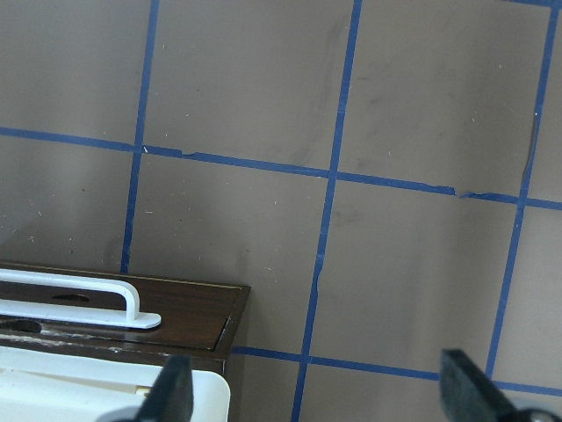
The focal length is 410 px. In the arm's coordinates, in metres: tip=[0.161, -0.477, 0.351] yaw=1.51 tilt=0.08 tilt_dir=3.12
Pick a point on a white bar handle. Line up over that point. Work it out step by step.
White bar handle: at (132, 318)
Spot straight below the gripper: (296, 252)
Gap right in the image ≈ -0.145 m
Gap up in the image ≈ -0.035 m
Image right, in the arm's axes = (cos(yaw), sin(yaw)) = (cos(1.51), sin(1.51)) = (0.061, 0.998)
Image up, in the arm's axes = (-sin(yaw), cos(yaw)) = (-0.998, 0.061)
Move = gap right × image right + gap up × image up = -0.145 × (0.061, 0.998) + (-0.035) × (-0.998, 0.061) = (0.026, -0.147) m
Target = tip + move = (0.161, -0.477) + (0.026, -0.147) = (0.187, -0.624) m
Length of the move = √(0.026² + (-0.147)²) = 0.149 m
Lined up to begin with (within 0.02 m)? 0.149 ≥ 0.02, so no
